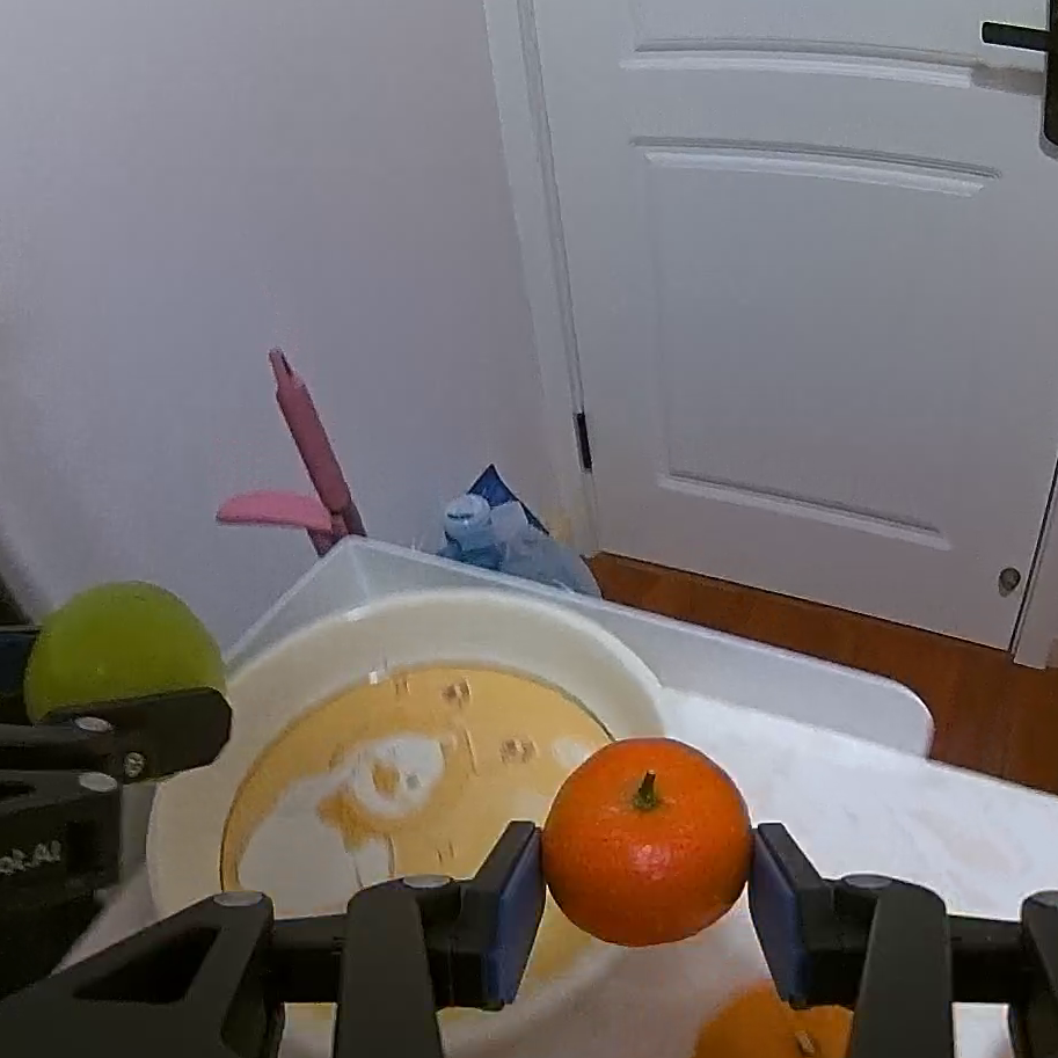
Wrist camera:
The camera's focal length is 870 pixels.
> Determine whether the large orange at (650, 827) is wider than 1.8 centimetres.
Yes.
